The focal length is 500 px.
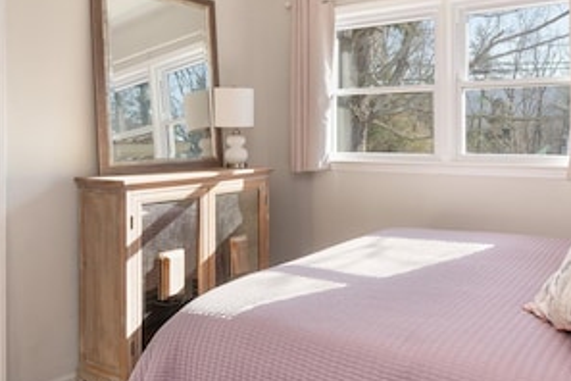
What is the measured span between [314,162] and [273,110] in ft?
2.01

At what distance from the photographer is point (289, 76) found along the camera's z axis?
11.9ft

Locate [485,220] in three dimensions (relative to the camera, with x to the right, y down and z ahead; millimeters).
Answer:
(1175, 176, 2815)

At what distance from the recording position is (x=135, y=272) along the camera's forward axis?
2665mm

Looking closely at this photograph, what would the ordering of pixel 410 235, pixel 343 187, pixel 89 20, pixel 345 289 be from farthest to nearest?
pixel 343 187 → pixel 89 20 → pixel 410 235 → pixel 345 289

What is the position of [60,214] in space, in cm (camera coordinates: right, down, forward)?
(-108, 9, 286)

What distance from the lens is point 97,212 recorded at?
9.10 feet

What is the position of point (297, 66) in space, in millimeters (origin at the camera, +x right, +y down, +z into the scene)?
(98, -861, 3445)

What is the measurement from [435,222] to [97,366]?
6.31 ft

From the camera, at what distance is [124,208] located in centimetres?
259

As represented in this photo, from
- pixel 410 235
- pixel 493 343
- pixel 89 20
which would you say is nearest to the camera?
pixel 493 343

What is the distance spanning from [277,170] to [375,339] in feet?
8.60

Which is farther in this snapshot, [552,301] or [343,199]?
[343,199]

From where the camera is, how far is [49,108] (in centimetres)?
277

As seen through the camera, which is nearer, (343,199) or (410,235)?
(410,235)

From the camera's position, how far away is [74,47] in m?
2.82

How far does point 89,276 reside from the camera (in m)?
2.85

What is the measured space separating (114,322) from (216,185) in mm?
811

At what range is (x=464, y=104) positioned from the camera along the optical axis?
9.64ft

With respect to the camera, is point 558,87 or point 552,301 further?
point 558,87

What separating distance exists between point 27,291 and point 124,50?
1295 mm

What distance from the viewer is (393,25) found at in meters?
3.22

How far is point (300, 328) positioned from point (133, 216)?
1480 mm
